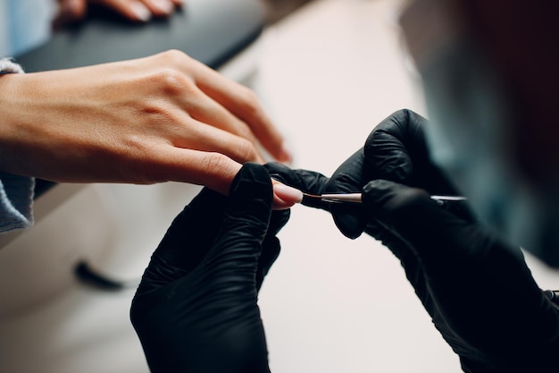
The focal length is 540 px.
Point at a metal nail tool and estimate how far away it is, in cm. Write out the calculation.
Location: (358, 197)
Endpoints: (303, 193), (465, 199)
Size in the image = √((465 - 303)² + (199 - 193)²) = 162 px
Actual size ≈ 8.0 cm
Distance = focal length × actual size / size in the image = 540 × 8.0 / 162 = 26.7 cm
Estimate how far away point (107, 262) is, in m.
0.36
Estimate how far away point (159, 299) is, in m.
0.25
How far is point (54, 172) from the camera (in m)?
0.30
